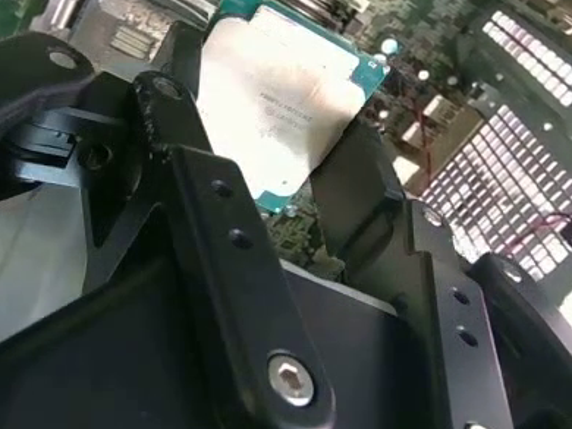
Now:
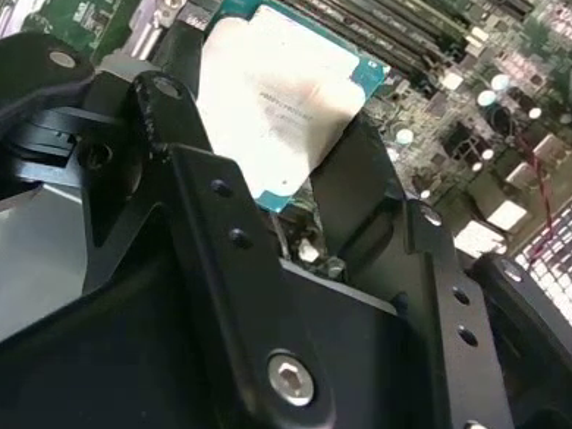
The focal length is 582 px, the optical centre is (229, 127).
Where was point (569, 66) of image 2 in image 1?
[456, 32]
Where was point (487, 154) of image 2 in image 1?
[383, 114]
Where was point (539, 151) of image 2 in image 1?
[430, 112]
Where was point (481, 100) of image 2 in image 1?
hidden
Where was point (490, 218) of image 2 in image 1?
hidden
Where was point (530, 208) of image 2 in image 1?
[423, 164]
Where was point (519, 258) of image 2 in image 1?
hidden
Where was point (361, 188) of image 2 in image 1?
on the gripper
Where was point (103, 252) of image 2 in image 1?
on the gripper
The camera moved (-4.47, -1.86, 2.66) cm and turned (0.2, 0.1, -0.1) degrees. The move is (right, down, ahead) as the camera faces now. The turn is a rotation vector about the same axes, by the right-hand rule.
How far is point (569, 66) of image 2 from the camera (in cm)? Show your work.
In image 1: (456, 32)
Lens distortion: small
With the camera's turn undone = (456, 32) rotated by (-0.2, -0.1, 0.1) degrees = (455, 35)
Parallax in x = 455 − 569 = -114 px
Pixels from centre = 455 − 229 = 226 px
Depth = (focal length × move right − pixels from centre × move ahead) / parallax = (582 × (-4.47) − 226 × 2.66) / (-114) = (-2601.54 − 601.16) / (-114) = -3202.7 / (-114) = 28.1 cm
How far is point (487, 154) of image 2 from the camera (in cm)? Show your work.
In image 1: (383, 114)
Lens distortion: small
With the camera's turn undone = (383, 114) rotated by (-0.2, -0.1, 0.1) degrees = (382, 116)
Parallax in x = 382 − 487 = -105 px
Pixels from centre = 382 − 229 = 153 px
Depth = (focal length × move right − pixels from centre × move ahead) / parallax = (582 × (-4.47) − 153 × 2.66) / (-105) = (-2601.54 − 406.98) / (-105) = -3008.52 / (-105) = 28.7 cm
